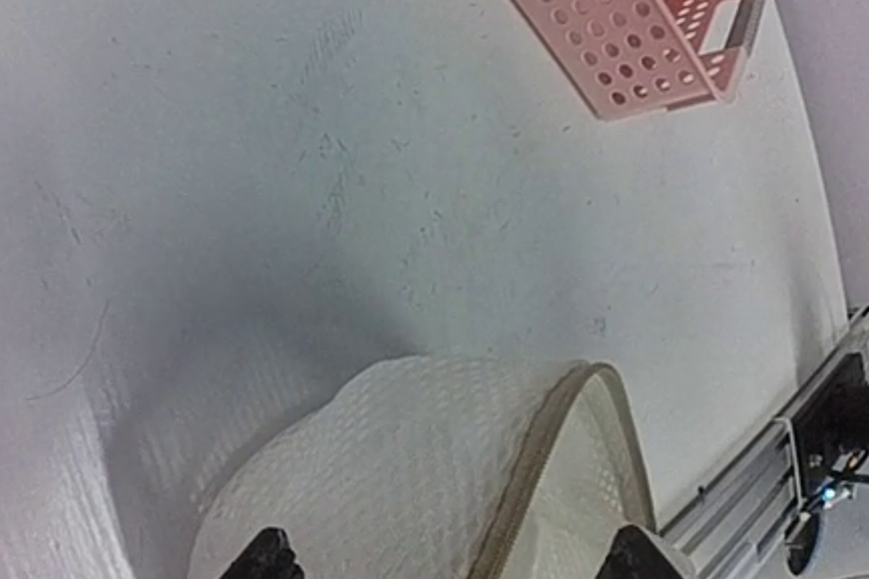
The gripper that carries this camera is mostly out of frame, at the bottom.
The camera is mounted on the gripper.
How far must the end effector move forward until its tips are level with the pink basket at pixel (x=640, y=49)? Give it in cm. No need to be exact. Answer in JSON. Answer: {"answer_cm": 29}
